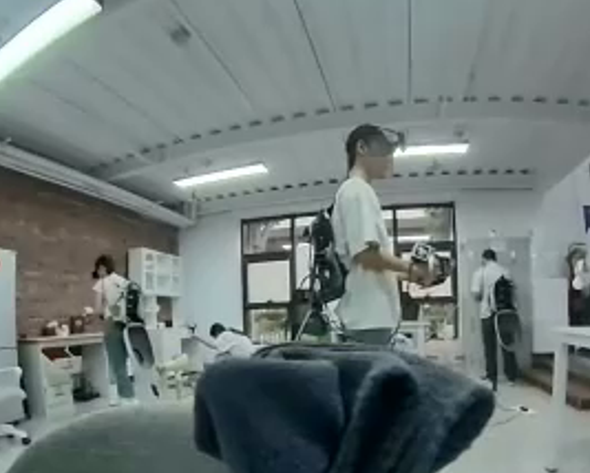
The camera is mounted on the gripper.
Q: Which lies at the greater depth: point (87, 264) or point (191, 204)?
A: Point (191, 204) is the more distant one.
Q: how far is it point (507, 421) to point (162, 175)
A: approx 16.4ft
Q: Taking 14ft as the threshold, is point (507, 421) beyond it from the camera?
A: no
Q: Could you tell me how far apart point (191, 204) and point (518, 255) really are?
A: approx 16.6ft
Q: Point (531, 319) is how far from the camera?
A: It's 12.7ft away.
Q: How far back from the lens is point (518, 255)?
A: 13.6ft, roughly.
